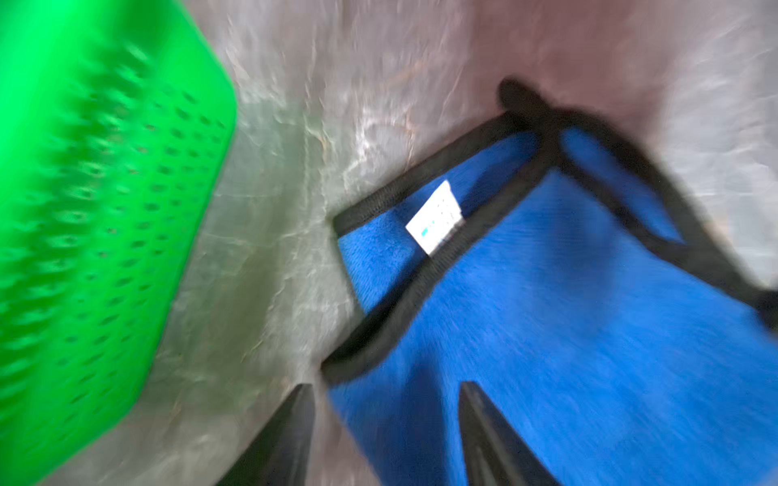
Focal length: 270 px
Q1. Can I get the width of the white tag?
A1. ~16 millimetres.

Q2. How long is the white tag from one end to the other?
A2. ~26 millimetres.

